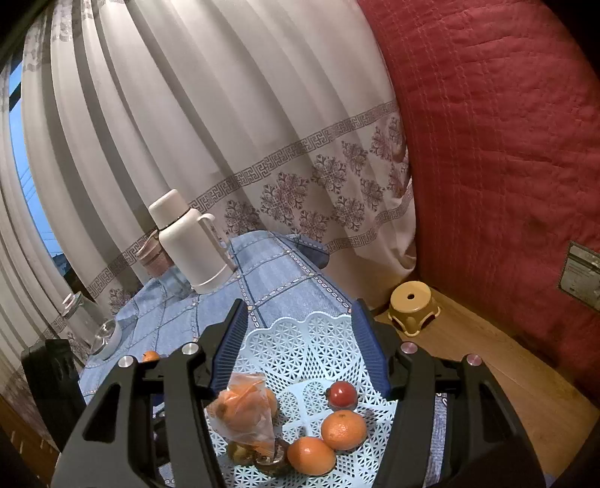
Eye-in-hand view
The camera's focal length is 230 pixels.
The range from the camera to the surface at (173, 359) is 0.069 m.
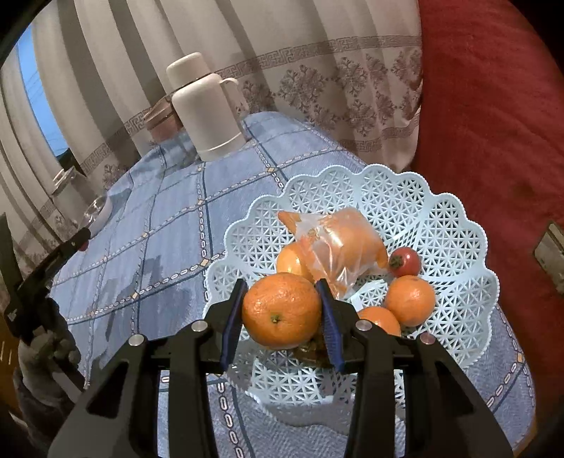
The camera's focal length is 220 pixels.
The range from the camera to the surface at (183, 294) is 0.227 m.
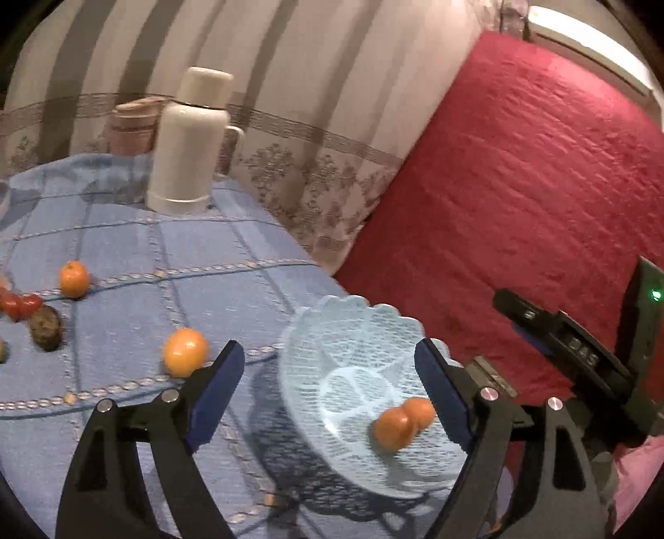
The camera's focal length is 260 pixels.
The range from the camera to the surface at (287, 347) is 0.199 m.
